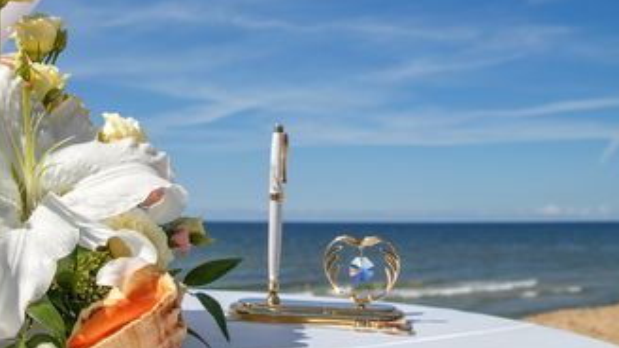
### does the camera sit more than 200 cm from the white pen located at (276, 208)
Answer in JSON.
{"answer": false}

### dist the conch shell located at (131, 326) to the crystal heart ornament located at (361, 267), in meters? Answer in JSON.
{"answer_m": 0.283}

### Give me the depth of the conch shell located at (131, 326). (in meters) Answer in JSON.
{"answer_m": 0.773}

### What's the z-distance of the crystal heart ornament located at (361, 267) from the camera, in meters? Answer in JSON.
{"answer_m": 1.012}

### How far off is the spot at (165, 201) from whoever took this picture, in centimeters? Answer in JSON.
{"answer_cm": 86.0}

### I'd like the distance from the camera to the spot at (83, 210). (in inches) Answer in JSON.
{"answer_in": 32.0}

